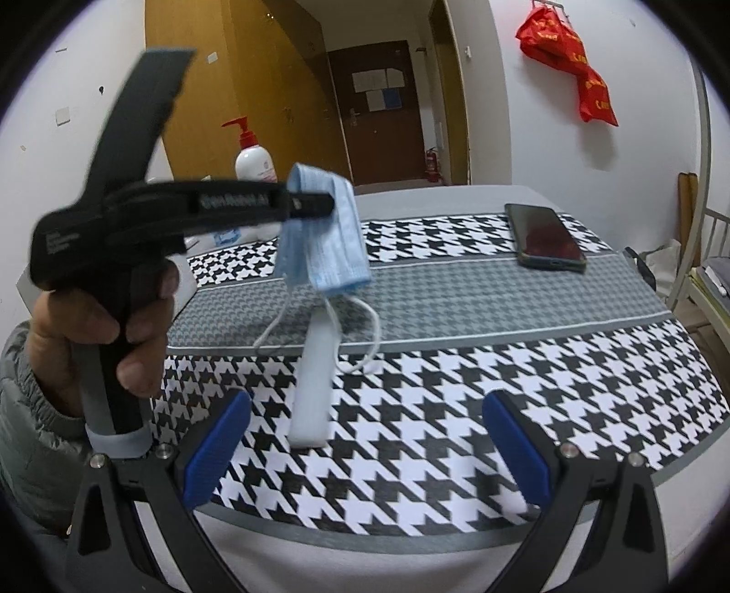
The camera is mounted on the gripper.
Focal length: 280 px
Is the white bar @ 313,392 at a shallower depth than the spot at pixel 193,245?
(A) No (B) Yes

(B) Yes

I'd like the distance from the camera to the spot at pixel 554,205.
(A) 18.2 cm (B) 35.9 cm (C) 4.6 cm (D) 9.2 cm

(B) 35.9 cm

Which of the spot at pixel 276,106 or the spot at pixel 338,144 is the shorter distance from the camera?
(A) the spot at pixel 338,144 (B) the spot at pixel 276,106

(B) the spot at pixel 276,106

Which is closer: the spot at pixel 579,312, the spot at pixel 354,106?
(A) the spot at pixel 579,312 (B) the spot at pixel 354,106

(A) the spot at pixel 579,312

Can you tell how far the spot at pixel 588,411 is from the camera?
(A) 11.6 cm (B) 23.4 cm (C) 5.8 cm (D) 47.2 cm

(A) 11.6 cm

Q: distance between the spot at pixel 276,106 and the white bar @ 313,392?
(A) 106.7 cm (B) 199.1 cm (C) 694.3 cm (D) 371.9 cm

(B) 199.1 cm

